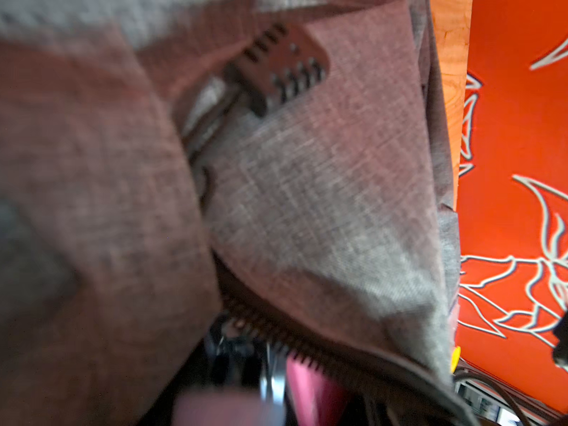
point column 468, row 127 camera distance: 44 centimetres
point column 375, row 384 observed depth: 7 centimetres
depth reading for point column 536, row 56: 35 centimetres
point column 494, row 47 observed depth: 38 centimetres
